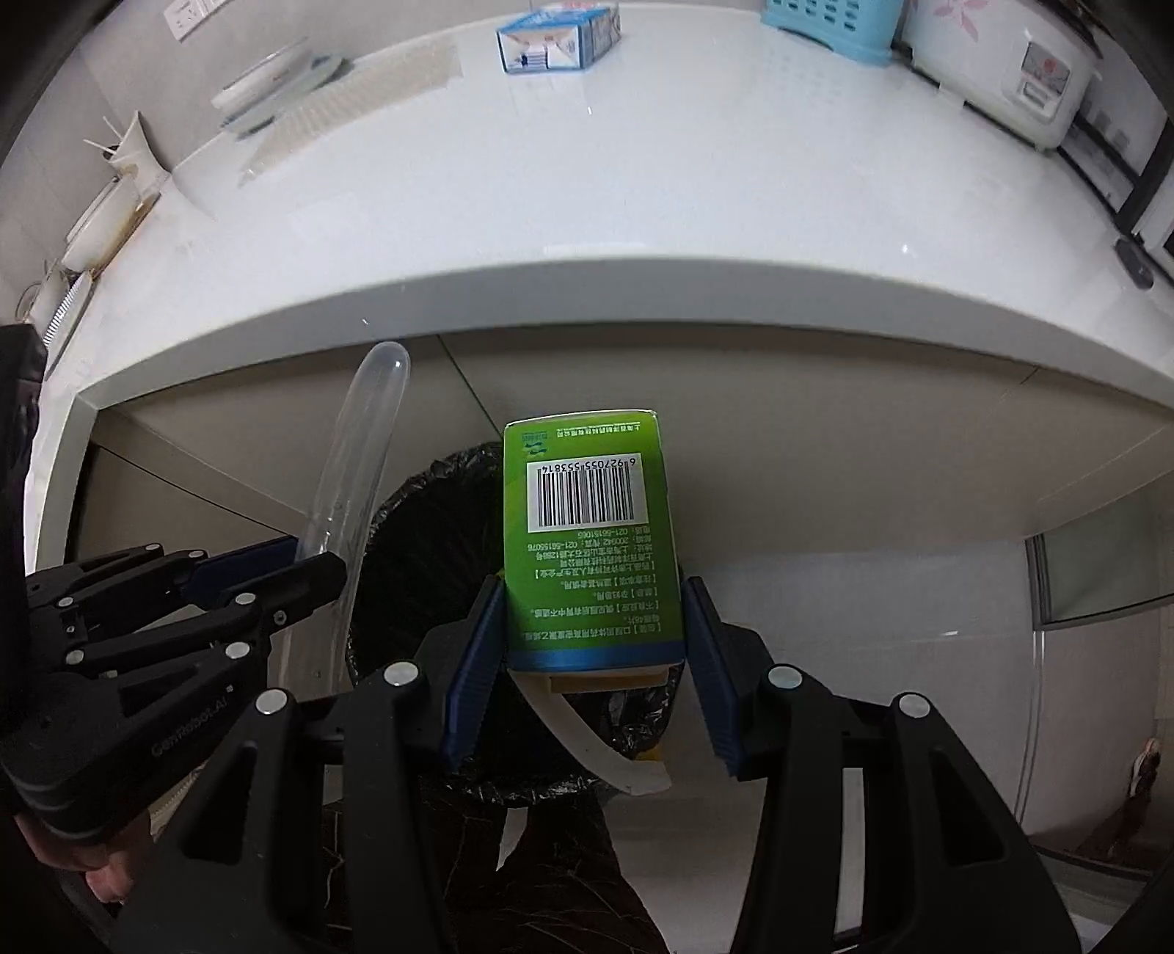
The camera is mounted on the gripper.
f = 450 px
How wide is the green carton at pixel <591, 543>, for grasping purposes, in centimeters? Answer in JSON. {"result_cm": 4.6}
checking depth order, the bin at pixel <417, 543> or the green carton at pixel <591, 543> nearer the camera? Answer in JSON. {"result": "green carton"}
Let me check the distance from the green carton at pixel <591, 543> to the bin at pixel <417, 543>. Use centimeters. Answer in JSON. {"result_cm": 31.5}
